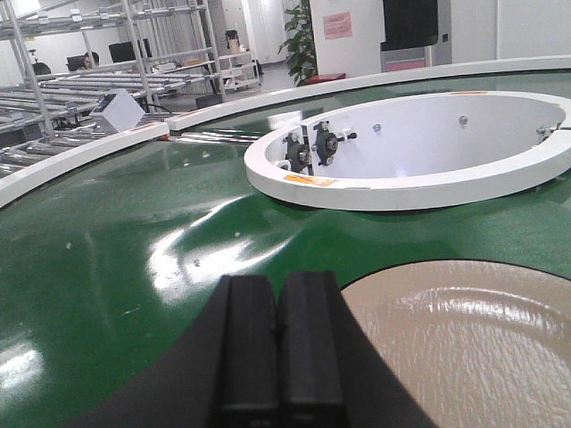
Q1. I'm trying to figure out if the beige disk at column 465, row 347 or the spot at pixel column 522, row 126 is closer to the camera. Which? Answer in a sentence.
A1. Of the beige disk at column 465, row 347 and the spot at pixel column 522, row 126, the camera is closer to the beige disk at column 465, row 347.

Q2. I'm trying to figure out if the green conveyor belt at column 107, row 294 or the spot at pixel column 485, row 146 is closer to the camera. Which? Answer in a sentence.
A2. Comparing how far the green conveyor belt at column 107, row 294 and the spot at pixel column 485, row 146 are from the camera, the nearer is the green conveyor belt at column 107, row 294.

Q3. Identify the one closer to the camera: the spot at pixel column 83, row 165 or the spot at pixel column 358, row 282. Answer in a sentence.
A3. Looking at the spot at pixel column 83, row 165 and the spot at pixel column 358, row 282, the camera sits closer to the spot at pixel column 358, row 282.

Q4. Find which of the spot at pixel column 508, row 202 and the spot at pixel column 547, row 307 lies farther from the camera. Answer in a sentence.
A4. Looking at the spot at pixel column 508, row 202 and the spot at pixel column 547, row 307, the one further back is the spot at pixel column 508, row 202.

Q5. Now find how far the beige disk at column 465, row 347 is from the spot at pixel column 522, row 126. Round it. Answer in a sentence.
A5. A straight line from the spot at pixel column 522, row 126 to the beige disk at column 465, row 347 would be 72 cm long.

Q6. How far does the camera sit from the spot at pixel column 548, row 258? Round it. Answer in a sentence.
A6. Relative to the camera, the spot at pixel column 548, row 258 sits at a depth of 41 cm.

